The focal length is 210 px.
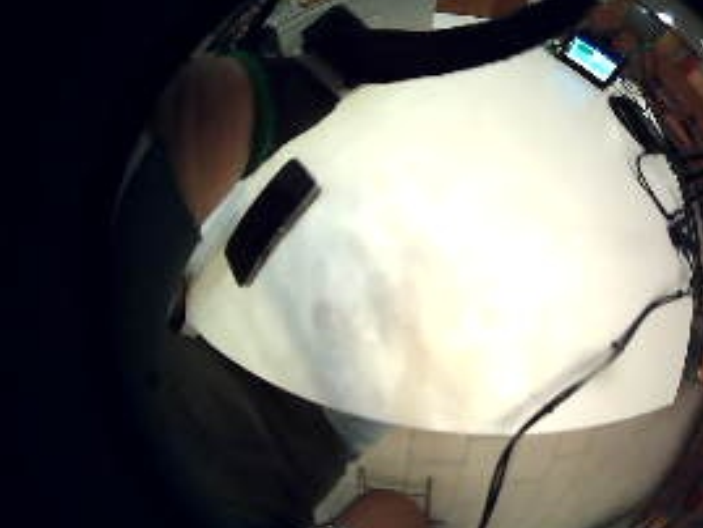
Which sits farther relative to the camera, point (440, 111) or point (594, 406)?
point (440, 111)

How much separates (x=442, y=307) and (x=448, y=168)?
139mm

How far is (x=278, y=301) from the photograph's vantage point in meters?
0.234

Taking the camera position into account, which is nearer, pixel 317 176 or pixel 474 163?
pixel 474 163

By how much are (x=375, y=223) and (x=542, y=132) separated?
0.779 ft

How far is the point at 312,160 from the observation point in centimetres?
26.1

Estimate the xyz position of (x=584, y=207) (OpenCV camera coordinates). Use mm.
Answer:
(228, -66, 120)

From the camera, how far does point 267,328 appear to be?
23.6 centimetres

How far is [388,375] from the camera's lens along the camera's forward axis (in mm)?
175

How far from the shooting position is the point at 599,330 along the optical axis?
0.306 feet

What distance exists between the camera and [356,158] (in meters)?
0.234

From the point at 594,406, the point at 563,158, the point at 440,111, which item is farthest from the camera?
the point at 440,111

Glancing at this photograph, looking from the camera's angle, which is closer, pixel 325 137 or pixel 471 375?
pixel 471 375

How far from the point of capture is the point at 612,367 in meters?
0.076

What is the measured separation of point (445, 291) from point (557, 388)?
148 mm

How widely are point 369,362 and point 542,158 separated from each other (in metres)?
0.283

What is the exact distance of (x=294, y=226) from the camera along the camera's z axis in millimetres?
245

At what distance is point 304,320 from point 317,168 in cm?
17.2

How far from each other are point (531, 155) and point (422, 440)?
3.908ft

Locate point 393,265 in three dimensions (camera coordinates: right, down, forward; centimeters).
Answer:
(3.7, 0.1, 18.9)

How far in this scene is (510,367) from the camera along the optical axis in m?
0.131

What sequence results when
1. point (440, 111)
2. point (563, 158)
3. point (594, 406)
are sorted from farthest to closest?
point (440, 111) → point (563, 158) → point (594, 406)

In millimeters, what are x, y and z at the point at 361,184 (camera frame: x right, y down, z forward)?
(7, -83, 222)
